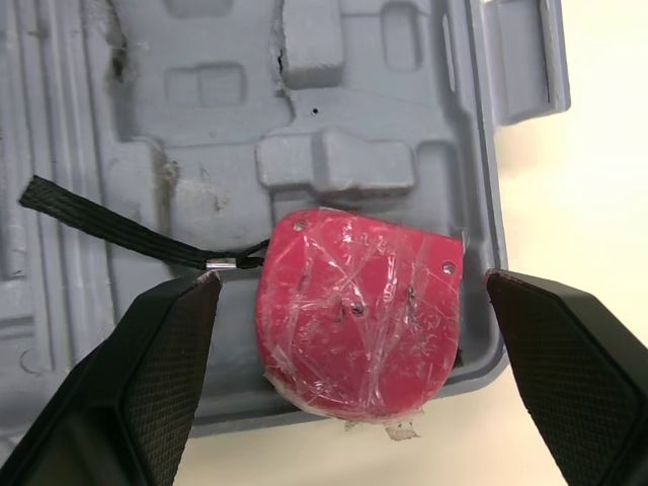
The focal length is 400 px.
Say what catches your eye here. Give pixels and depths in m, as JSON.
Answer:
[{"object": "red tape measure", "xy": [354, 310], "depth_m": 0.107}]

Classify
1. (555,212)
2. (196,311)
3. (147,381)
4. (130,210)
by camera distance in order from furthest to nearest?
(555,212)
(130,210)
(196,311)
(147,381)

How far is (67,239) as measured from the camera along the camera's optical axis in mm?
105

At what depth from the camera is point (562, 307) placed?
0.073 metres

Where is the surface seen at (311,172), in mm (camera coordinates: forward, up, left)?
(121, 22, 5)

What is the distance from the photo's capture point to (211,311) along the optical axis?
9.7 cm

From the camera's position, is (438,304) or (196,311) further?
(438,304)

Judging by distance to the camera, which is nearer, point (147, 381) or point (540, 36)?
point (147, 381)

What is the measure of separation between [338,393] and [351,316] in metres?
0.020

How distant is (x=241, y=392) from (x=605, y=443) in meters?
0.088

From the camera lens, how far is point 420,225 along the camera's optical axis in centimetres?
13.6

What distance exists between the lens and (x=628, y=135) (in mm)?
157

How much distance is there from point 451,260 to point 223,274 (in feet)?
0.228

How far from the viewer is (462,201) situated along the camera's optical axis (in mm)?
133

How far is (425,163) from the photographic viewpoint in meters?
0.134

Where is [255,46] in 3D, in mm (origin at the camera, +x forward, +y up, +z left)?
(128, 65, 23)

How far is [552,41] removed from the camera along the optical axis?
0.362 ft

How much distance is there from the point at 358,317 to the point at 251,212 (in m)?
0.047
